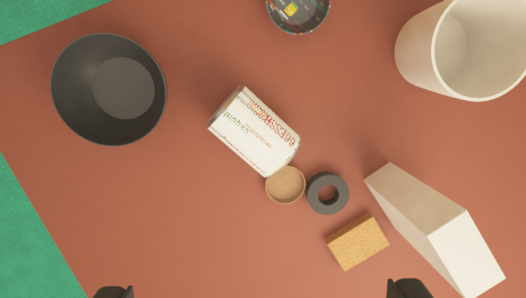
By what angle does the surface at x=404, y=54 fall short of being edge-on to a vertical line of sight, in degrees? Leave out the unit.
6
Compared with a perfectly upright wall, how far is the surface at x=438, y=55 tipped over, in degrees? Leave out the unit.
90
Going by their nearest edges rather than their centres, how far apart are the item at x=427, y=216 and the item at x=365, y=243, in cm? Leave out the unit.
2.0
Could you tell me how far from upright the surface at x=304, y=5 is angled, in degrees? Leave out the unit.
90
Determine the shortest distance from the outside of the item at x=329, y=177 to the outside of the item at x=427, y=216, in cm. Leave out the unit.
2.9
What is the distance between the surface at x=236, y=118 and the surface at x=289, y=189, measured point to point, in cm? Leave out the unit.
15.9
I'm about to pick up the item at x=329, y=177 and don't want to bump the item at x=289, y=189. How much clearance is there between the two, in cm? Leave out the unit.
0.4
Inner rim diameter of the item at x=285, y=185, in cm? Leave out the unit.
5.7
